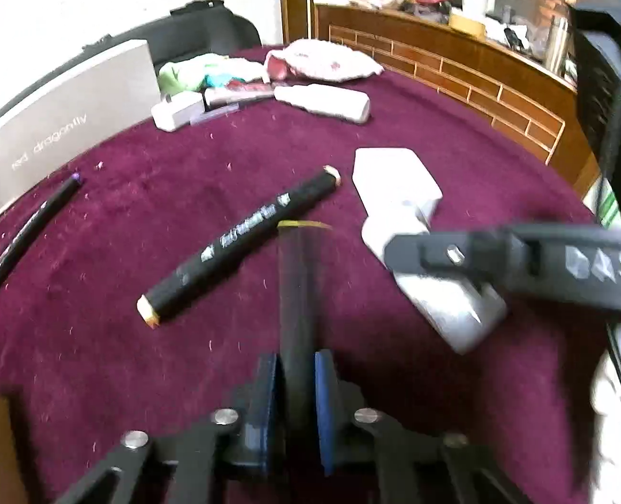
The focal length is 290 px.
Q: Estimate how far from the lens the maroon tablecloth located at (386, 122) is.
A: From the viewpoint of this photo, the maroon tablecloth located at (386, 122) is 10.7 inches away.
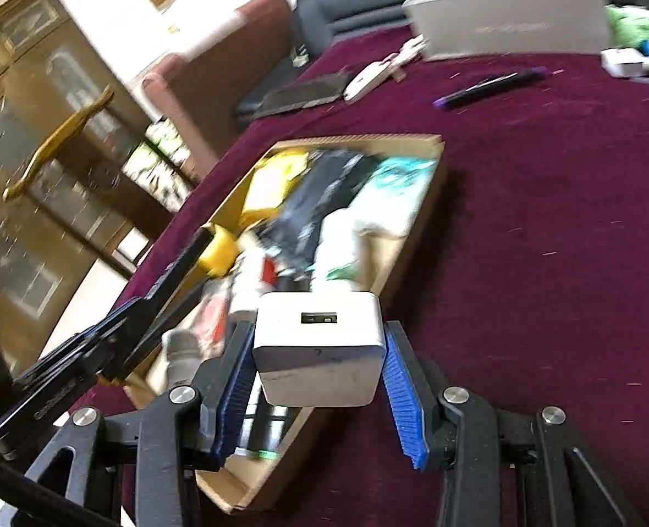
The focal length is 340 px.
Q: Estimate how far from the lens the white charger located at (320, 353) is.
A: From the viewpoint of this photo, the white charger located at (320, 353) is 4.2 inches away.
